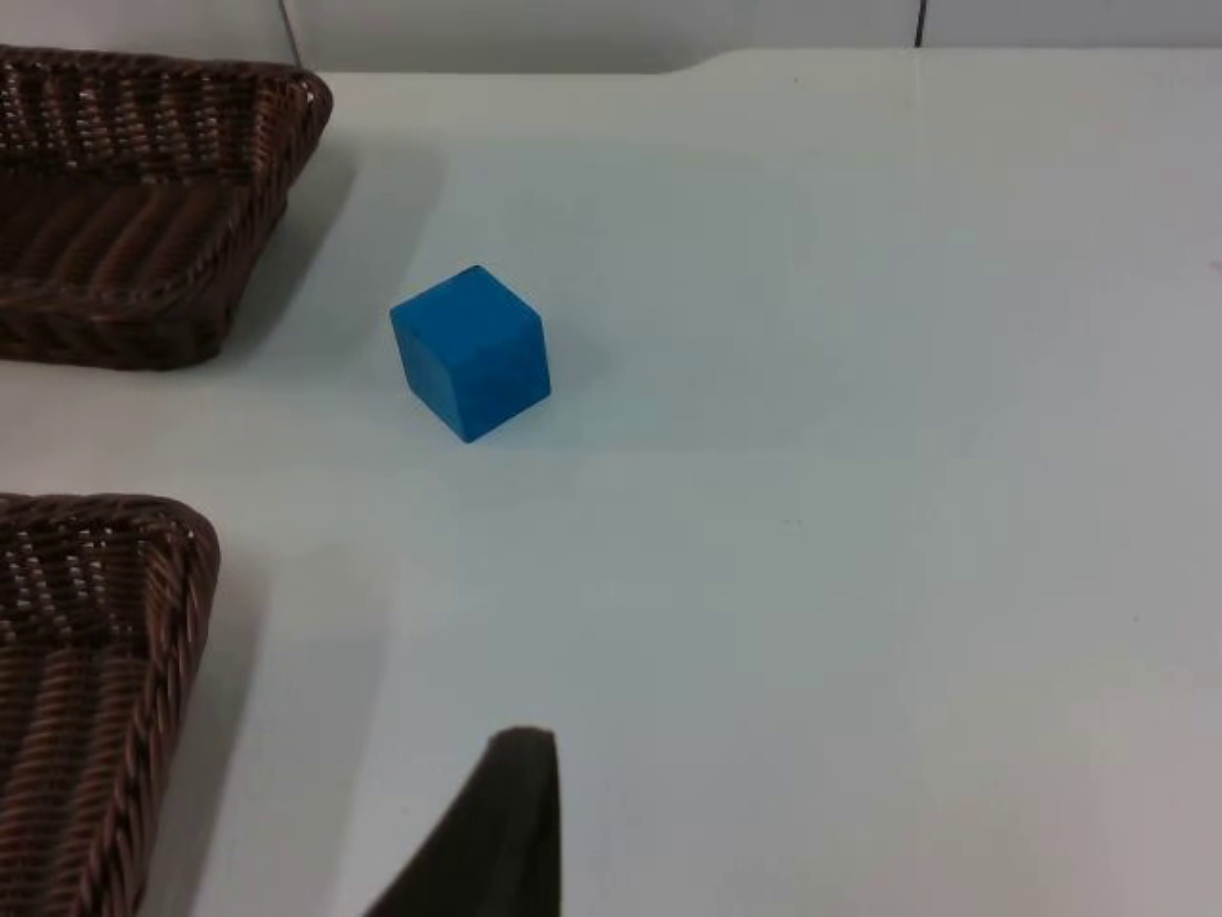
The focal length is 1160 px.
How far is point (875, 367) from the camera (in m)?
0.543
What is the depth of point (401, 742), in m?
0.431
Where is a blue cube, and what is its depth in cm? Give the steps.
Location: (470, 352)
Endpoints: (437, 283), (511, 418)
Apparent size = √((511 − 437)² + (418 − 283)²) = 154 px
True size ≈ 6.9 cm
Depth = focal length × true size / apparent size = 1160 × 6.9 / 154 = 52.0 cm
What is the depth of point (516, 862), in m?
0.086
